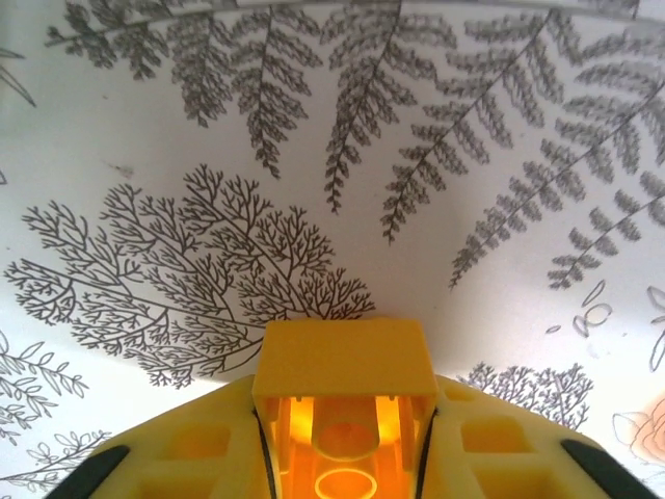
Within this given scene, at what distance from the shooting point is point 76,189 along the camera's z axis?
2.95 inches

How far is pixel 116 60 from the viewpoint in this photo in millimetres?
64

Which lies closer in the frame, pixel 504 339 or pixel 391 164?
pixel 391 164

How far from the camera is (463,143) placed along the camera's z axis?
0.234ft

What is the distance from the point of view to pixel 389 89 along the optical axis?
6.7 cm

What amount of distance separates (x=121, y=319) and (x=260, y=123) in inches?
2.18

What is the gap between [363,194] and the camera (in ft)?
0.25

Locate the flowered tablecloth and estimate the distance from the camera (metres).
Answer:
(312,156), 0.072 metres

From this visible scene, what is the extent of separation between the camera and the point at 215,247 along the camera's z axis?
81 millimetres

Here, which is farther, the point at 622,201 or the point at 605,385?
the point at 605,385

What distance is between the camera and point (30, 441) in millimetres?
111

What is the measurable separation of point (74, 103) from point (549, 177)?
84 millimetres

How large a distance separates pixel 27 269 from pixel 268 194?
0.05m

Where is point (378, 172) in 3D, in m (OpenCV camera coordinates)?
(0.008, -0.014, 0.074)

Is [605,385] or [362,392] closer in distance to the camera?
[362,392]

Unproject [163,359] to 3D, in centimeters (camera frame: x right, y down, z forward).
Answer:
(-4.1, 2.6, 9.6)

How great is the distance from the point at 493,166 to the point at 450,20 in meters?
0.03

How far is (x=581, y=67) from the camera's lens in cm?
6.5
